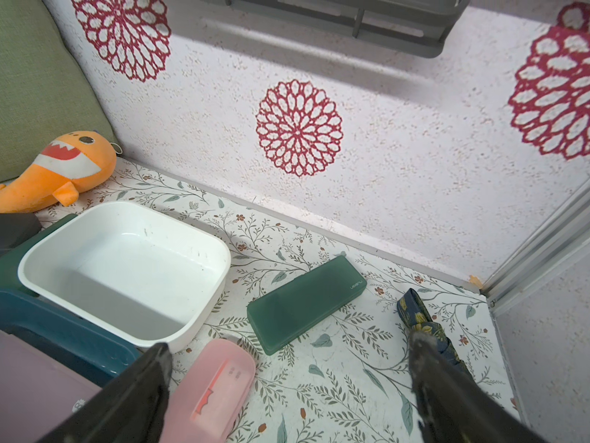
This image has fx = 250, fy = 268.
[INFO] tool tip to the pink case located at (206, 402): 262 millimeters.
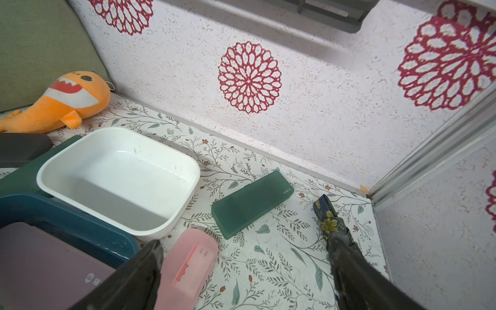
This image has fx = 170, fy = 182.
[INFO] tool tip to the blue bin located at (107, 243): 311 millimeters.
